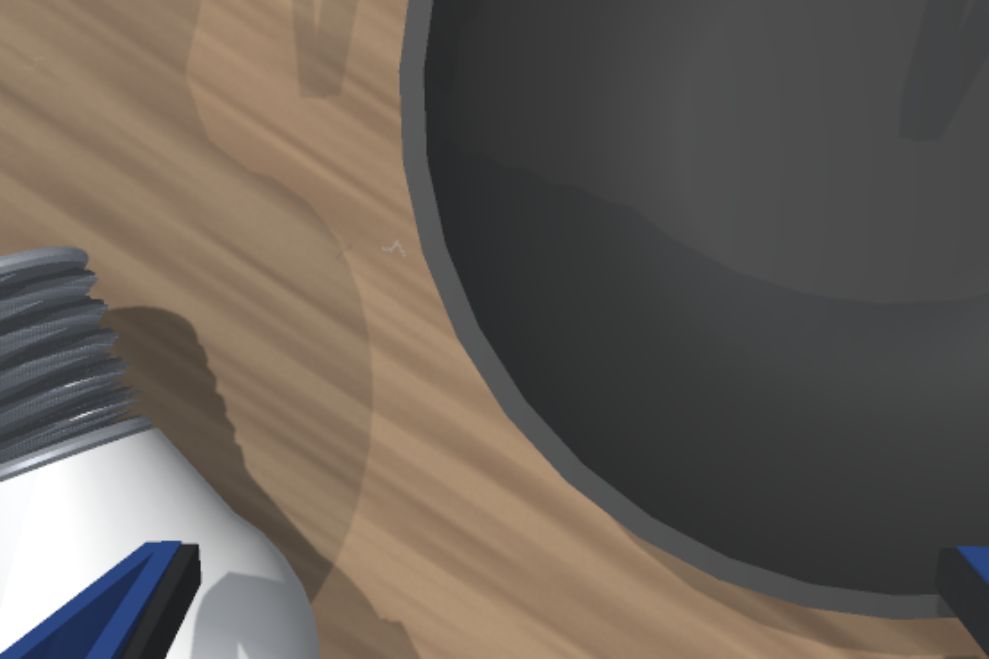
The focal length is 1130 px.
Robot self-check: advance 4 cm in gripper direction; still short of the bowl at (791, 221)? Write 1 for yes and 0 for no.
1
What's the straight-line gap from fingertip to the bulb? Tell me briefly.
Close to 5.8 cm.
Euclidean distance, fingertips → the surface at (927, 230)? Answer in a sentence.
The gap is 8.2 cm.
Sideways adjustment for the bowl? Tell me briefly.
Just about 3.6 cm right.
